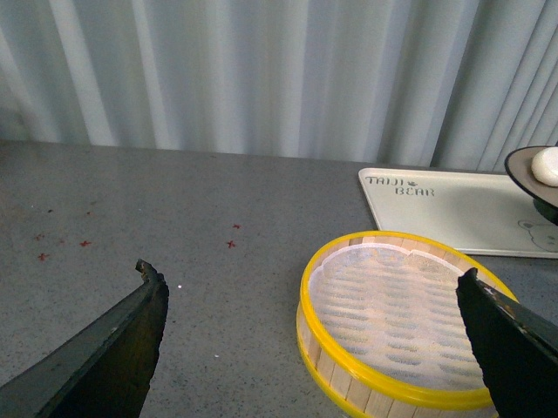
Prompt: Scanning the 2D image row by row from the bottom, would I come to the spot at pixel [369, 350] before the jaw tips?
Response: yes

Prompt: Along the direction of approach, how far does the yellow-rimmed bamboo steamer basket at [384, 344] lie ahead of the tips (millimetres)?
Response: around 152 millimetres

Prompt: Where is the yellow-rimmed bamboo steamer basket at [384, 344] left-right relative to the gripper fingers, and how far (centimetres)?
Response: right: 9.6 centimetres

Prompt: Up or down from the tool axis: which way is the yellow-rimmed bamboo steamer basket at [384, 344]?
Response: down

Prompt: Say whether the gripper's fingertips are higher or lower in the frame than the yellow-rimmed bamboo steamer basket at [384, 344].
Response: higher

